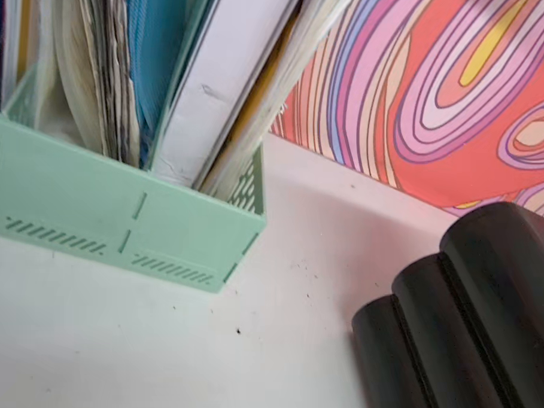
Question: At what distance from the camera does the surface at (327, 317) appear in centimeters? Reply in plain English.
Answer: It's roughly 38.0 cm from the lens.

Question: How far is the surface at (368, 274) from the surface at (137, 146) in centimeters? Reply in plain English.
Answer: Looks like 28.6 cm.

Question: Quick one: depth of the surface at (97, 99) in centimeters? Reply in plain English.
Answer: It's 28.2 cm away.

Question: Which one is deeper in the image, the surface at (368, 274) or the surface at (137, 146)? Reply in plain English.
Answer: My answer is the surface at (368, 274).

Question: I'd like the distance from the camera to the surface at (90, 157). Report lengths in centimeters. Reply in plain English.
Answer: It's 24.5 cm away.

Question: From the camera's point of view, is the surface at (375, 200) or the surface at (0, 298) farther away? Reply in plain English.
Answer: The surface at (375, 200) is the farther one.

